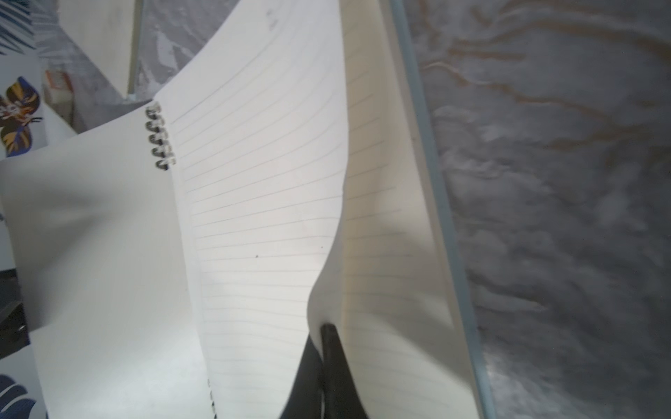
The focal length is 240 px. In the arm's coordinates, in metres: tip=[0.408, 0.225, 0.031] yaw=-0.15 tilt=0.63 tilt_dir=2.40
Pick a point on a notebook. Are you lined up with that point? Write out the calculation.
Notebook: at (236, 232)
Spot straight below the gripper: (347, 316)
Gap right in the image ≈ -0.074 m
Gap up in the image ≈ 0.029 m
Image right, in the arm's axes = (cos(yaw), sin(yaw)) = (cos(-0.15), sin(-0.15)) = (0.989, -0.149)
Image up, in the arm's axes = (-sin(yaw), cos(yaw)) = (0.149, 0.989)
Move = gap right × image right + gap up × image up = -0.074 × (0.989, -0.149) + 0.029 × (0.149, 0.989) = (-0.069, 0.040) m
Target = tip + move = (0.408, 0.225) + (-0.069, 0.040) = (0.339, 0.265) m
Length of the move = √((-0.069)² + 0.040²) = 0.080 m
Lined up (within 0.02 m)? 0.080 ≥ 0.02, so no
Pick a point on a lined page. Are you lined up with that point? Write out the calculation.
Lined page: at (255, 107)
Spot straight below the gripper: (347, 316)
Gap right in the image ≈ -0.052 m
Gap up in the image ≈ 0.093 m
Image right, in the arm's axes = (cos(yaw), sin(yaw)) = (cos(-0.15), sin(-0.15)) = (0.989, -0.149)
Image up, in the arm's axes = (-sin(yaw), cos(yaw)) = (0.149, 0.989)
Move = gap right × image right + gap up × image up = -0.052 × (0.989, -0.149) + 0.093 × (0.149, 0.989) = (-0.038, 0.100) m
Target = tip + move = (0.408, 0.225) + (-0.038, 0.100) = (0.370, 0.325) m
Length of the move = √((-0.038)² + 0.100²) = 0.107 m
Lined up (within 0.02 m)? 0.107 ≥ 0.02, so no
